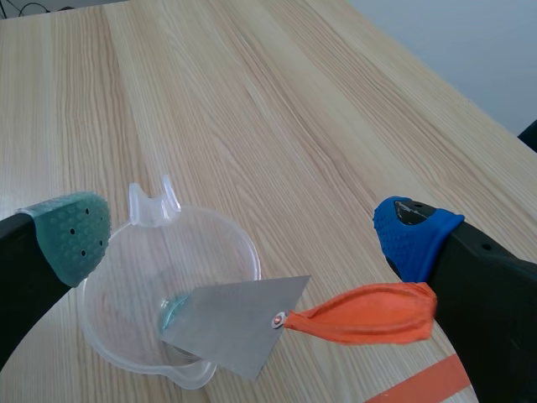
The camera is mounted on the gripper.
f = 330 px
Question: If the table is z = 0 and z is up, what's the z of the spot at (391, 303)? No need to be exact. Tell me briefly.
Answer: It's 17 centimetres up.

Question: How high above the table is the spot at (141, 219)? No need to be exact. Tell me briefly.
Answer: Its height is 8 centimetres.

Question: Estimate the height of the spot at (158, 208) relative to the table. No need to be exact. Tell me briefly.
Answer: It's 8 centimetres up.

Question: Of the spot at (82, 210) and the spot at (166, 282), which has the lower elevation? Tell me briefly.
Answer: The spot at (166, 282) is lower.

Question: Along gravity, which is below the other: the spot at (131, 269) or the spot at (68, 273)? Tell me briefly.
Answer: It's the spot at (131, 269).

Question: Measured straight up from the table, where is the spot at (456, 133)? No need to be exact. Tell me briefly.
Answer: Its height is 0 centimetres.

